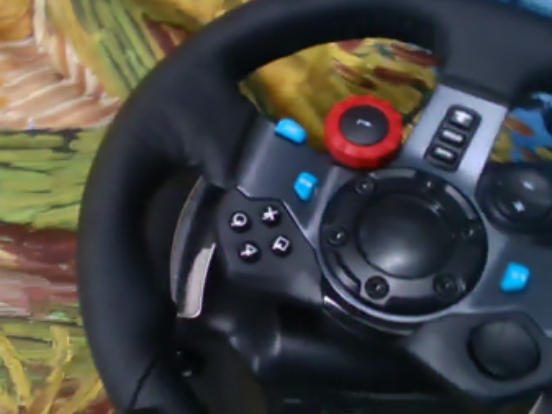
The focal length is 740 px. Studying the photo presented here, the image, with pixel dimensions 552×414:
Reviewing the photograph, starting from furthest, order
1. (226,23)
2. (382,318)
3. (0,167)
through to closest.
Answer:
(0,167)
(226,23)
(382,318)

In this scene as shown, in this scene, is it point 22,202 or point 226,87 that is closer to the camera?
point 226,87

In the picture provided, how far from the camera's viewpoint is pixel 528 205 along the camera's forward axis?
0.310m

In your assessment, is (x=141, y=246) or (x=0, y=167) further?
(x=0, y=167)

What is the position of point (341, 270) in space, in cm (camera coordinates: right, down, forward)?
(2.7, 2.6, 30.5)

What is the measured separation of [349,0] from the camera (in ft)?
1.130

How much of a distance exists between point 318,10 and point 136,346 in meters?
0.173

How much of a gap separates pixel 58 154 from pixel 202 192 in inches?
7.29

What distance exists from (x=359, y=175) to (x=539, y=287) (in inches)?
3.29

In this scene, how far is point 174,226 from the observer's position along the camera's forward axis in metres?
0.325

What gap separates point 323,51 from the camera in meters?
0.447

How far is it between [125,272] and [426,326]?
12.4cm

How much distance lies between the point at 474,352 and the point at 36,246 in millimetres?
307

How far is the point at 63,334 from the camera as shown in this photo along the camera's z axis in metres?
0.515

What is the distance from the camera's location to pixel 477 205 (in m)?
0.309

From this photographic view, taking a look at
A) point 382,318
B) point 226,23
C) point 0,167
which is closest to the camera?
point 382,318

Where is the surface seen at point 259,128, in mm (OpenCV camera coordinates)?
(-7, -34, 322)

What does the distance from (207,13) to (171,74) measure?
0.382 ft

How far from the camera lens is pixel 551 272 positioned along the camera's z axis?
0.988 feet

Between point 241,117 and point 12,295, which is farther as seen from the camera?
point 12,295

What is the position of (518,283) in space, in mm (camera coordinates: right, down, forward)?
(96, 31, 300)

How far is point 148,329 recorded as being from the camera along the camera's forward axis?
0.951 feet

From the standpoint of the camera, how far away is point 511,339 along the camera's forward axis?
297 millimetres
